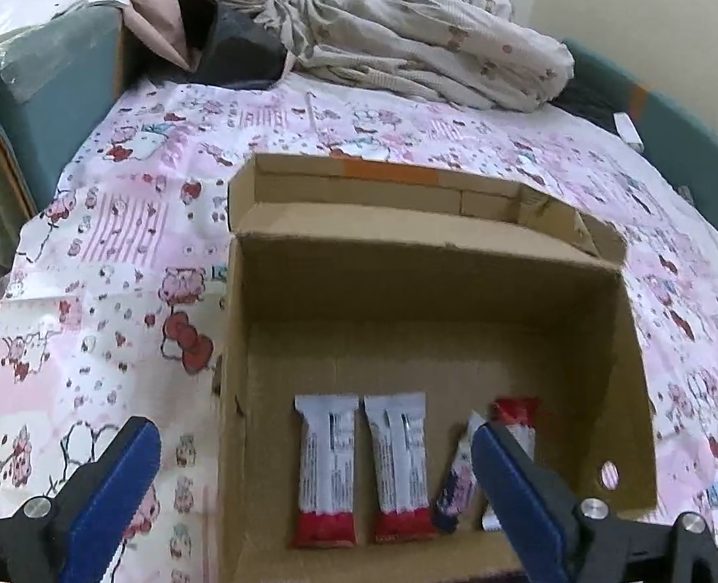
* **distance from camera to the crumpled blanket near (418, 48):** 82.9 cm
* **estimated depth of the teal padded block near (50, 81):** 33.2 cm
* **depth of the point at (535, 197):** 39.5 cm
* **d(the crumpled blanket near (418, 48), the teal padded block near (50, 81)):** 77.8 cm
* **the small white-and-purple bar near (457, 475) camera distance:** 26.6 cm
